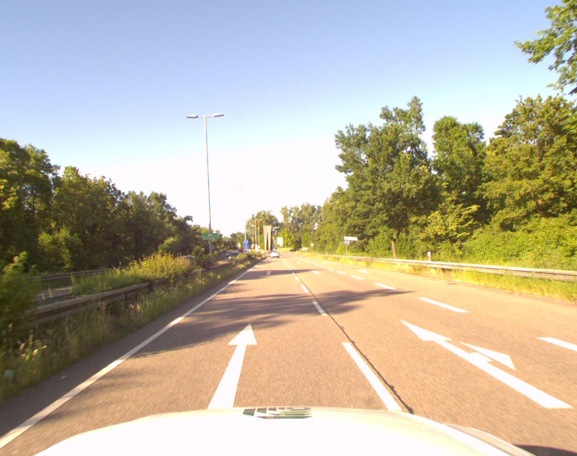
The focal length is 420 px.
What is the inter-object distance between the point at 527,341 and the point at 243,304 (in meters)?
7.44

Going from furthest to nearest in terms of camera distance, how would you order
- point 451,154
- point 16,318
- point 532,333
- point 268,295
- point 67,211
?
point 451,154
point 67,211
point 268,295
point 532,333
point 16,318

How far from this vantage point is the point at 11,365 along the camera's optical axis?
16.3ft

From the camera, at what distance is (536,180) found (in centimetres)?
3415

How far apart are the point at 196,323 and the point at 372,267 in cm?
2751

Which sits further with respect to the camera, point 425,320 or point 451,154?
point 451,154

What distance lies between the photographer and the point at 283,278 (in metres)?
23.2

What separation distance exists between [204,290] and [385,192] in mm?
17929

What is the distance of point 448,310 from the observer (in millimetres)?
10359

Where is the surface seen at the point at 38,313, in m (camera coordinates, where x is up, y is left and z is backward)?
(-1.26, 3.74, -5.97)

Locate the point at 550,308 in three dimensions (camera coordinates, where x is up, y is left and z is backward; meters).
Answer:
(-1.95, -6.35, -10.33)

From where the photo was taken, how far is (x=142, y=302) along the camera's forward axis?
10308 millimetres

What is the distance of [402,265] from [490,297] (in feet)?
49.8

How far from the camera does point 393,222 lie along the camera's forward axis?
33.2 meters

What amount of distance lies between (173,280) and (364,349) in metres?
9.00

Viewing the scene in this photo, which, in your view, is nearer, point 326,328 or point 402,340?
point 402,340

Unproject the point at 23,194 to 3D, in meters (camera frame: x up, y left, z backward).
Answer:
(2.15, 17.65, -27.00)

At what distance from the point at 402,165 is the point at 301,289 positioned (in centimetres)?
1755

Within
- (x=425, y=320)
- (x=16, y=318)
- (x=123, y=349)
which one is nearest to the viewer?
(x=16, y=318)

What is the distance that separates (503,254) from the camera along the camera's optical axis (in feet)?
65.6

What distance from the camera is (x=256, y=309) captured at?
10.7 m

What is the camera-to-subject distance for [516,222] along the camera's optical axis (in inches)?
1543

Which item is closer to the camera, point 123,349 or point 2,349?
point 2,349
